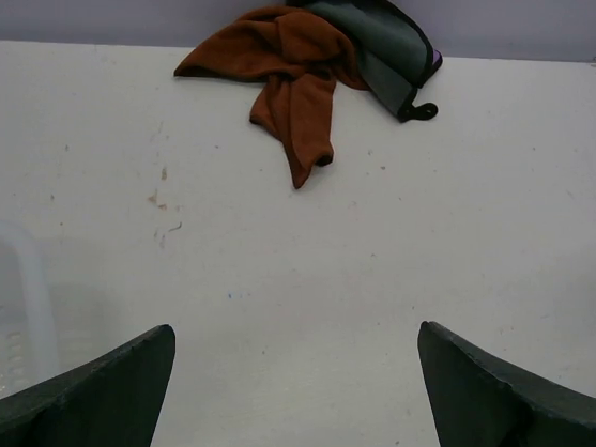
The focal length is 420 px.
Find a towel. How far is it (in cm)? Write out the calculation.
Position in the image: (286, 47)
Endpoints: (249, 119), (334, 27)
Size in the image = √((334 - 249)² + (119 - 27)²) = 125 px
Real size ≈ 15.3 cm
Distance from the camera = focal length × real size / size in the image = 420 × 15.3 / 125 = 51.4 cm
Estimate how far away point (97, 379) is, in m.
0.094
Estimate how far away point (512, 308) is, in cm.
46.4
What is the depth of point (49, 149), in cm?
42.7
